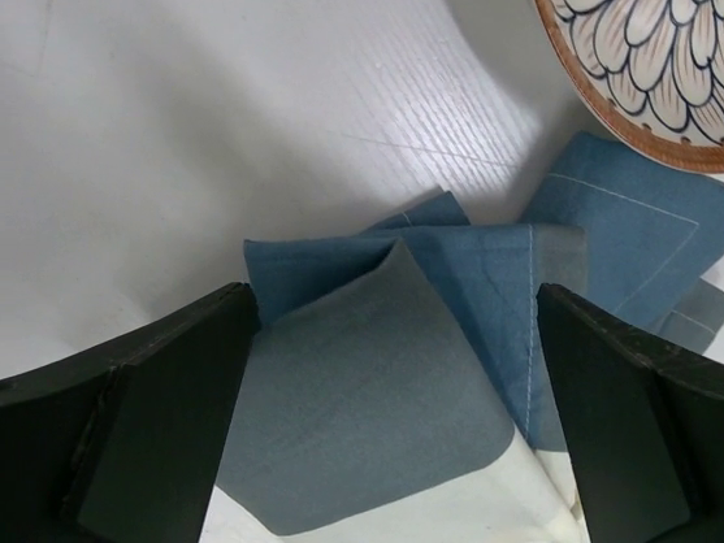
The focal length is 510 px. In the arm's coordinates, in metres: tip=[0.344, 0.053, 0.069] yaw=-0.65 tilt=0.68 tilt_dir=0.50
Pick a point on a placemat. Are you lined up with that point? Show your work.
Placemat: pixel (386, 374)
Spot straight below the gripper: (394, 293)
Error right in the picture: about -0.003 m
Error up in the picture: about -0.025 m
Picture right, in the arm's axes = (cos(yaw), sin(yaw)) = (cos(-0.65), sin(-0.65)) = (0.796, -0.605)
Picture up, in the arm's axes = (-sin(yaw), cos(yaw)) = (0.605, 0.796)
Move = error right * picture right + error up * picture up = -0.003 * (0.796, -0.605) + (-0.025) * (0.605, 0.796) = (-0.018, -0.018) m
Target = tip + move = (0.344, 0.053) + (-0.018, -0.018) = (0.326, 0.035) m
Length of the move = sqrt((-0.018)^2 + (-0.018)^2) = 0.025 m
Lined up (within 0.02 m)? 0.025 >= 0.02, so no
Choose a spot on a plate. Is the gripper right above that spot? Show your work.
Plate: pixel (684, 25)
Spot straight below the gripper: (394, 293)
Error right in the picture: about 0.140 m
Error up in the picture: about 0.084 m
Picture right, in the arm's axes = (cos(yaw), sin(yaw)) = (cos(-0.65), sin(-0.65)) = (0.796, -0.605)
Picture up, in the arm's axes = (-sin(yaw), cos(yaw)) = (0.605, 0.796)
Move = error right * picture right + error up * picture up = 0.140 * (0.796, -0.605) + 0.084 * (0.605, 0.796) = (0.162, -0.018) m
Target = tip + move = (0.344, 0.053) + (0.162, -0.018) = (0.506, 0.035) m
Length of the move = sqrt(0.162^2 + (-0.018)^2) = 0.163 m
Lined up (within 0.02 m)? 0.163 >= 0.02, so no
